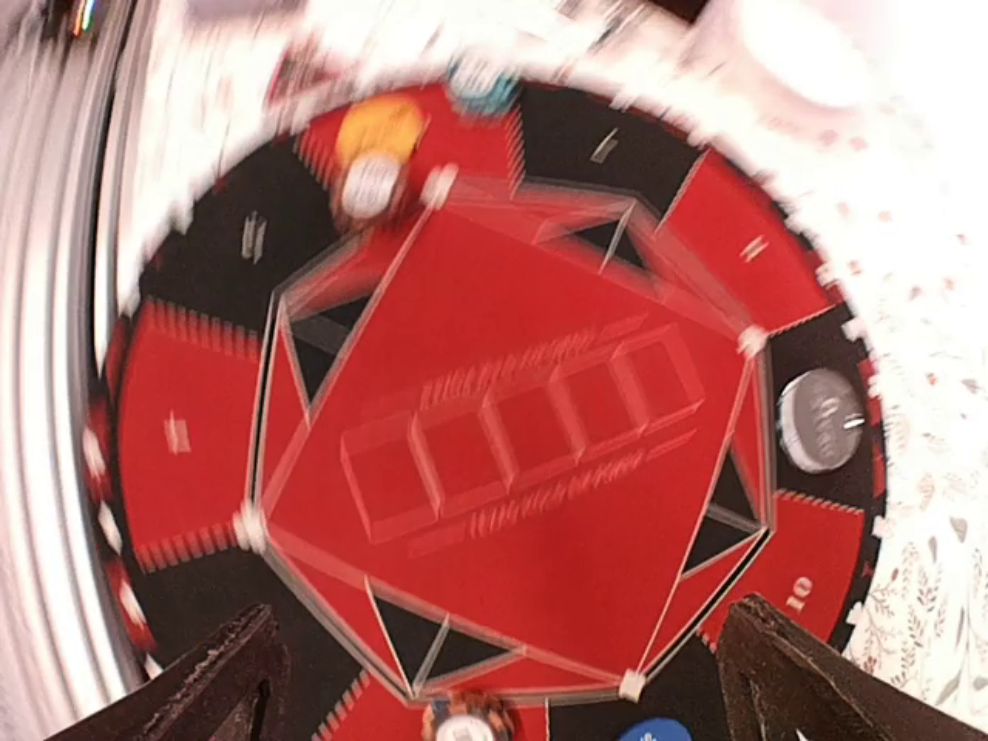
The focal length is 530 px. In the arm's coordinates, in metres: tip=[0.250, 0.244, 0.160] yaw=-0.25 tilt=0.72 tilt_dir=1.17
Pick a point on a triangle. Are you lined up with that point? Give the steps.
Triangle: at (412, 633)
Where the gripper would land if lowered straight down: (460, 564)
Error right in the image ~ -0.024 m
Error up in the image ~ -0.034 m
Image right, in the arm's axes = (cos(yaw), sin(yaw)) = (cos(-0.25), sin(-0.25)) = (0.969, -0.247)
Image up, in the arm's axes = (-sin(yaw), cos(yaw)) = (0.247, 0.969)
Move = error right * image right + error up * image up = -0.024 * (0.969, -0.247) + (-0.034) * (0.247, 0.969) = (-0.032, -0.027) m
Goal = tip + move = (0.250, 0.244) + (-0.032, -0.027) = (0.218, 0.217) m
Length of the move = sqrt((-0.032)**2 + (-0.027)**2) = 0.042 m
Lined up (within 0.02 m)? 0.042 >= 0.02, so no
